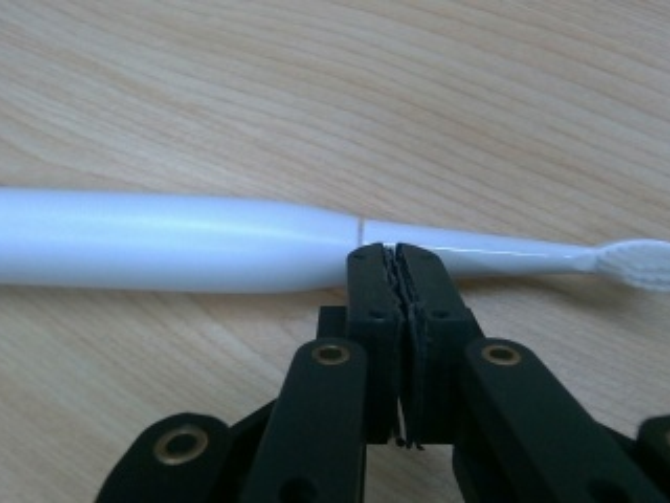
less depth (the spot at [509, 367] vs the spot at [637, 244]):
The spot at [509, 367].
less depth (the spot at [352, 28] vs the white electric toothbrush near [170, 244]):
The white electric toothbrush near [170, 244].
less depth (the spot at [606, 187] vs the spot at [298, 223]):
The spot at [298, 223].
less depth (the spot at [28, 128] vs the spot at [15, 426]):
The spot at [15, 426].
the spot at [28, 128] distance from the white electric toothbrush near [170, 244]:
78mm.
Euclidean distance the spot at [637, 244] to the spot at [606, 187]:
35mm.
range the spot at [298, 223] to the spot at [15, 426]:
90mm.
